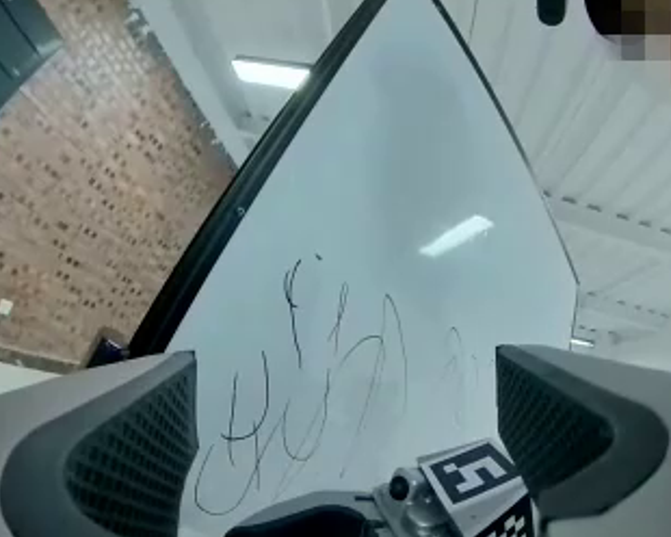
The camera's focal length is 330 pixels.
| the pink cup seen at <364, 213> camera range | Not in view. |
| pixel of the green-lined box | Not visible. |
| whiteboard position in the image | <401, 226> |
